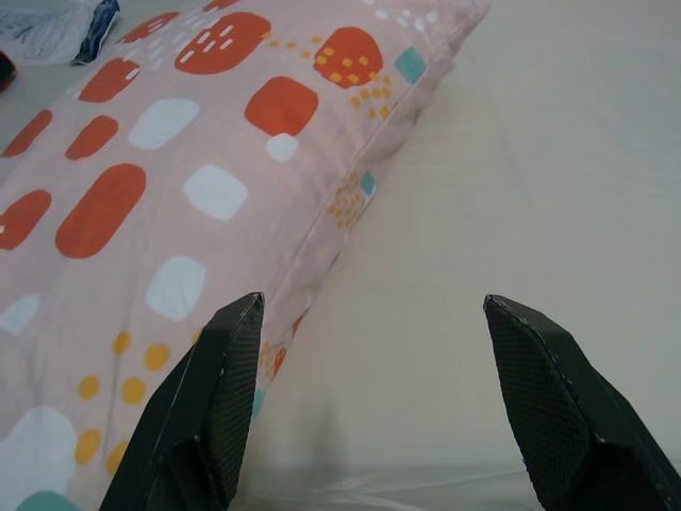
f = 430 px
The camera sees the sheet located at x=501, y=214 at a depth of 428 mm.
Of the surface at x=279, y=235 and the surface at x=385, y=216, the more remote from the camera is the surface at x=385, y=216.
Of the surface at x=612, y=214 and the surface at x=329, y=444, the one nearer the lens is the surface at x=329, y=444.
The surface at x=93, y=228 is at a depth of 274 mm.
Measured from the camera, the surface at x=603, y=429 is 66 mm away.
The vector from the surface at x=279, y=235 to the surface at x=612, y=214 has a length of 339 mm.
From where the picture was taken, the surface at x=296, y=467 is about 304 mm away.
